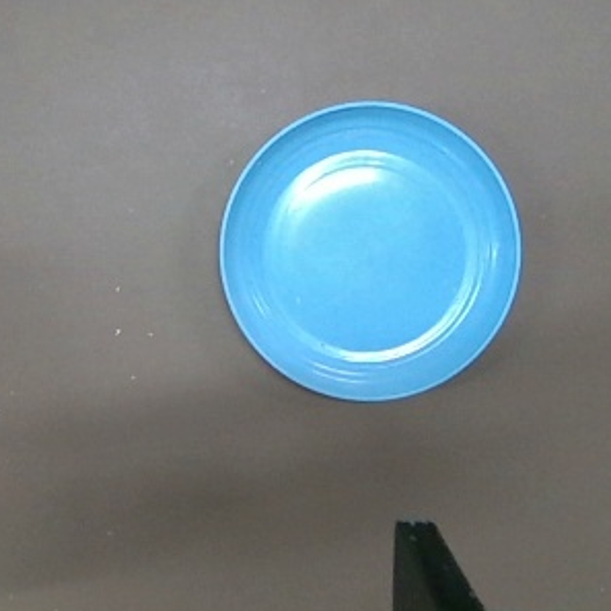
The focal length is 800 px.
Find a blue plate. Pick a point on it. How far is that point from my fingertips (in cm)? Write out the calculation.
Where the fingertips would meet: at (163, 536), depth ≈ 16.4 cm
Blue plate: at (373, 231), depth ≈ 54.5 cm
Forward = object depth - fingertip depth = 54.5 - 16.4 = 38.1 cm
Right of the fingertips ≈ 12.0 cm
Down from the fingertips ≈ -6.5 cm
Distance = sqrt(forward^2 + right^2 + down^2) = sqrt(38.1^2 + 12.0^2 + (-6.5)^2) = 40.5 cm
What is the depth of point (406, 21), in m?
0.55
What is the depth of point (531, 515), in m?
0.55
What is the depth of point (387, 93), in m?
0.55
